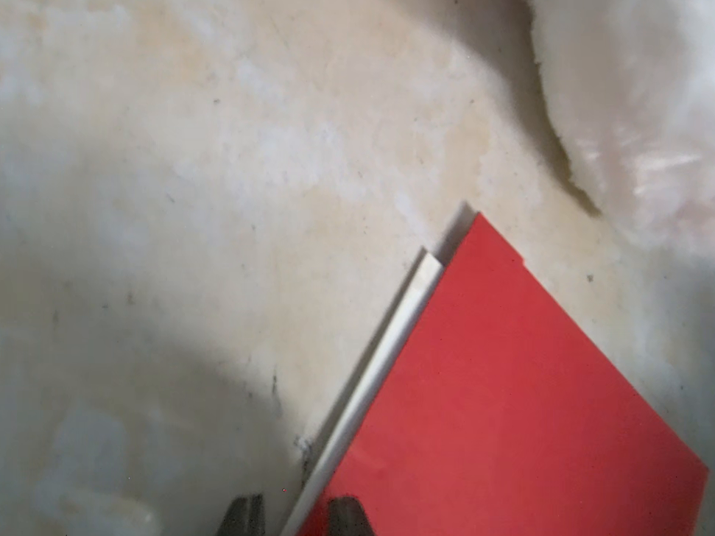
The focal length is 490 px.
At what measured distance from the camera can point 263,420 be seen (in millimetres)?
98

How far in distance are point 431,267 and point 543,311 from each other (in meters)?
0.040

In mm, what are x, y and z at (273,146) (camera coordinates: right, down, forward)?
(-18, -24, 102)

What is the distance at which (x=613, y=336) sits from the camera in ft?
0.549

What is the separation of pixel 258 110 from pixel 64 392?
6.2 cm

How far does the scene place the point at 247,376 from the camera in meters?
0.096

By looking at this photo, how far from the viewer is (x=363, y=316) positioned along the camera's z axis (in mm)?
113

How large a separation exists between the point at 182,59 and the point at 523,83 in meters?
0.101

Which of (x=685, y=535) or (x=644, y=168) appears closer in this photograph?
(x=644, y=168)

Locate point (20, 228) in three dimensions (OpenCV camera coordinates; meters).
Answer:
(-0.056, -0.006, 0.075)

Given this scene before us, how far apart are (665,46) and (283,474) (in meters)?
0.103

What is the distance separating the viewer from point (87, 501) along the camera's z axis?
80 millimetres

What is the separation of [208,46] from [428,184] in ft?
0.200

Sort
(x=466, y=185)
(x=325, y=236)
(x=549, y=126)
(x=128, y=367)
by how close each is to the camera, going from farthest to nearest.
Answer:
(x=549, y=126) > (x=466, y=185) > (x=325, y=236) > (x=128, y=367)

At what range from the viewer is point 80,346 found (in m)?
0.080

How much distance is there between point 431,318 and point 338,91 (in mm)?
54

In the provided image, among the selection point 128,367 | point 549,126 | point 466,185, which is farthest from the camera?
point 549,126

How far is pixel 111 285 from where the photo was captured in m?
0.083

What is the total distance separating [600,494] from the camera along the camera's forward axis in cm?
15.3

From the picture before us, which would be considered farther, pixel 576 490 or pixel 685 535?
pixel 685 535

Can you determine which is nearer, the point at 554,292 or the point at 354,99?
the point at 354,99

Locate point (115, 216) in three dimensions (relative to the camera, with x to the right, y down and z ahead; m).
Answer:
(-0.044, -0.009, 0.084)

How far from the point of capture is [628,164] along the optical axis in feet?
0.401
